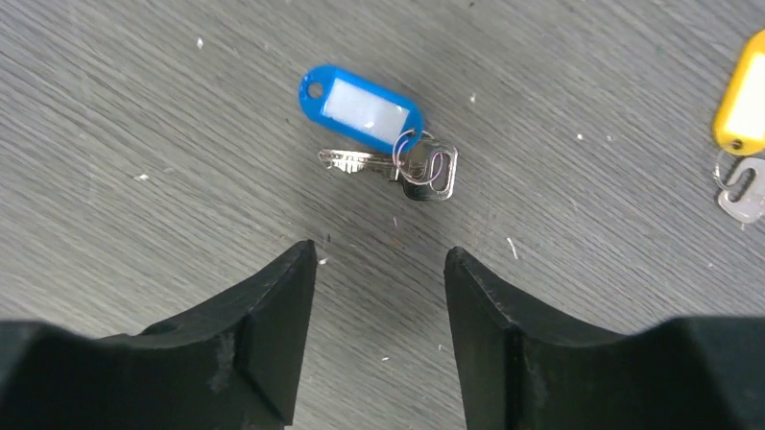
Please report the left/right offset of the yellow-orange key at pixel (757,99) from the gripper.
Answer:
14.4 cm to the right
How far past the fingertips, in the pointing direction, is the yellow-orange key at pixel (757,99)?
Answer:
4.8 cm
How close are the fingertips to the blue plastic tag at pixel (353,106), distance-wise?
Answer:
5.5 cm
